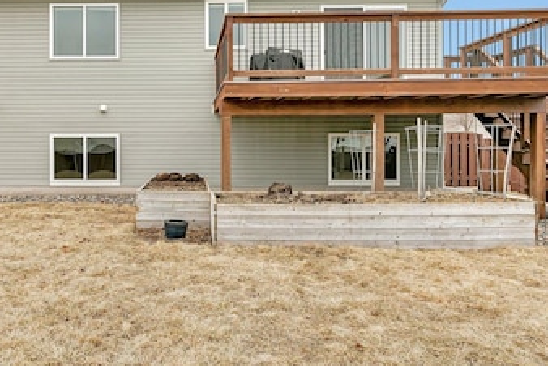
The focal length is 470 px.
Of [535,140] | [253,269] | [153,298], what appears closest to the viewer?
[153,298]

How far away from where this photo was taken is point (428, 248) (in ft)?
20.4

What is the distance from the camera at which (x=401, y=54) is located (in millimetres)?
9500

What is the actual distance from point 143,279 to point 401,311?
2.24m

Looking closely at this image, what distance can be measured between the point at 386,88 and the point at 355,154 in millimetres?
3254

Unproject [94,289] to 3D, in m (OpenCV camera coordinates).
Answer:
(-1.61, 0.95, 4.10)

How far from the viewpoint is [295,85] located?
6767 millimetres

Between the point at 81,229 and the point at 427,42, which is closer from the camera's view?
the point at 81,229

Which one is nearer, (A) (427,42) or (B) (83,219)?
(B) (83,219)

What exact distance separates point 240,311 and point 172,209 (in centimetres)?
288

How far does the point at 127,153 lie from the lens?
931 centimetres

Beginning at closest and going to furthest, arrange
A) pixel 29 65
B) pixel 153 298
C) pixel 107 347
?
pixel 107 347 → pixel 153 298 → pixel 29 65

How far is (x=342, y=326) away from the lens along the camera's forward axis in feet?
12.2

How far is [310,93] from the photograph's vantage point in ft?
22.6

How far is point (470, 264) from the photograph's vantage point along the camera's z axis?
560 centimetres

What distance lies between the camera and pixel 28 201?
8.40 meters

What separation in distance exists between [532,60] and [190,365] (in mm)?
7904

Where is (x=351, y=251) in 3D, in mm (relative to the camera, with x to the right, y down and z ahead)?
(832, 773, 5813)

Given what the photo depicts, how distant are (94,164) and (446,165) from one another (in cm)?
784

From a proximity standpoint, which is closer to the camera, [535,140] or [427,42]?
[535,140]

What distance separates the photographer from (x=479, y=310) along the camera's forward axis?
4.24 metres

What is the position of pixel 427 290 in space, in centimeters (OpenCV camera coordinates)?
(130, 93, 463)

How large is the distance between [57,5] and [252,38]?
4055 millimetres
